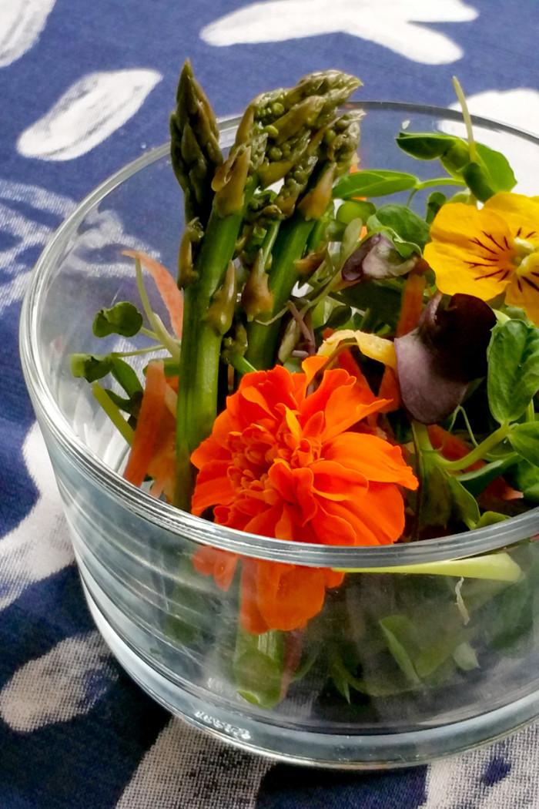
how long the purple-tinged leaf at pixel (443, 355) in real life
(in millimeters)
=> 27 millimeters
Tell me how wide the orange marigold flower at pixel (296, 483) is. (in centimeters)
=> 5.1 centimeters
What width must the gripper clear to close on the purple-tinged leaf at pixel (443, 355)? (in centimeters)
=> 1.8 centimeters
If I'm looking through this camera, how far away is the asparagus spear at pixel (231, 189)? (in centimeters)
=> 24.6 centimeters
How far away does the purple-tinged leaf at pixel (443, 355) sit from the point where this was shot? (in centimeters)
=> 24.5 centimeters
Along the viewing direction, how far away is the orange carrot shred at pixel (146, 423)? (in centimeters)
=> 26.9 centimeters
